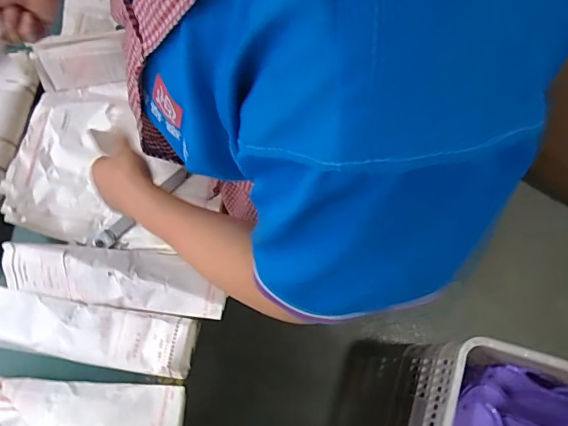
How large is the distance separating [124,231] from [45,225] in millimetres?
103

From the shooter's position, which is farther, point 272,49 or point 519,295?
point 519,295

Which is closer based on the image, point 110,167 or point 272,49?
point 272,49

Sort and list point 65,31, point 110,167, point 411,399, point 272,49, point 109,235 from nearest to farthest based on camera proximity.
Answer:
point 272,49 → point 110,167 → point 109,235 → point 65,31 → point 411,399

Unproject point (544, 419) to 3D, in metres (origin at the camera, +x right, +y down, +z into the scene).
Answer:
(0.585, 0.466, 1.001)

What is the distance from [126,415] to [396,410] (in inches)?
33.99

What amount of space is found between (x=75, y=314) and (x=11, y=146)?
26.2cm

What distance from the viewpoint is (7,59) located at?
0.500 m

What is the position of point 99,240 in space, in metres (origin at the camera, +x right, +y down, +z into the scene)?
(-0.257, 0.039, 0.611)

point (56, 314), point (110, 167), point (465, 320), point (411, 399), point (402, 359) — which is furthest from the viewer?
point (465, 320)

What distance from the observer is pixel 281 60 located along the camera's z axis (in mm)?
144

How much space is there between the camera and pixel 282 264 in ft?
0.885

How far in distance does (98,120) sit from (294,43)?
1.902 ft

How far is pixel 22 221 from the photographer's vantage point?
0.582 m

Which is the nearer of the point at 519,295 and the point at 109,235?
the point at 109,235

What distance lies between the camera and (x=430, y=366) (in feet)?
3.489

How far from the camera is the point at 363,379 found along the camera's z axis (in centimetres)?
121.0

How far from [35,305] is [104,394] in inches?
5.75

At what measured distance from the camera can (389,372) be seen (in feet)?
4.033

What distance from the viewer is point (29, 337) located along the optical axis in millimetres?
542

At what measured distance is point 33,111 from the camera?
642 mm

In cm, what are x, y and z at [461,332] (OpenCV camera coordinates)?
(54.8, 37.1, 138.3)

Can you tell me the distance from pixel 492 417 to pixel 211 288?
2.397 ft
